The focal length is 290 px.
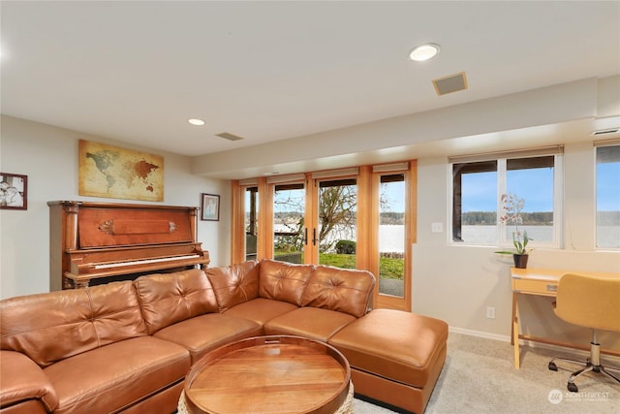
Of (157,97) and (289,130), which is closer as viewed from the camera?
(157,97)

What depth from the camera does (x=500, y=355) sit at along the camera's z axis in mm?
2752

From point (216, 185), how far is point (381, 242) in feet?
10.7

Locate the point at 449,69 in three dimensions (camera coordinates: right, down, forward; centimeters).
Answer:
(102, -100, 211)

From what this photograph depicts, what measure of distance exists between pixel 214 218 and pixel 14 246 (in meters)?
2.73

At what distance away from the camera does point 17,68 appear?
210 centimetres

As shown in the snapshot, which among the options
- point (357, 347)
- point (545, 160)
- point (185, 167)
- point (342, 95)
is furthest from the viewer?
point (185, 167)

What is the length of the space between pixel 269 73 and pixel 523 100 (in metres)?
2.14

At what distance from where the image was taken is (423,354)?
74.4 inches

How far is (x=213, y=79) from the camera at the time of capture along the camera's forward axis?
7.49ft

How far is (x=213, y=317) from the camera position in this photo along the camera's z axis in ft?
8.30

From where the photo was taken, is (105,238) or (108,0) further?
(105,238)

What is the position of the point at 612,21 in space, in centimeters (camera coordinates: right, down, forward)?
(168, -103, 160)

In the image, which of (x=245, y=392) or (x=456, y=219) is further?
(x=456, y=219)

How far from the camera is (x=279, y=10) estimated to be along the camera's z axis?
152 cm

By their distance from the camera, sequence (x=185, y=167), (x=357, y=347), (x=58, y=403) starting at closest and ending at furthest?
(x=58, y=403)
(x=357, y=347)
(x=185, y=167)

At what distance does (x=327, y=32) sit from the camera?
171 centimetres

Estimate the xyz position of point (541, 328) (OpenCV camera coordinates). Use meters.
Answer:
(2.37, 1.24, 2.96)

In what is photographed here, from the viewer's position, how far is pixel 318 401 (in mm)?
1292

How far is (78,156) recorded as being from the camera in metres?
3.64

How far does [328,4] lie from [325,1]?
0.9 inches

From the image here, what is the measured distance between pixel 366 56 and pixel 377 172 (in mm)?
2259

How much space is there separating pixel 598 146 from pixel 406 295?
8.33 ft
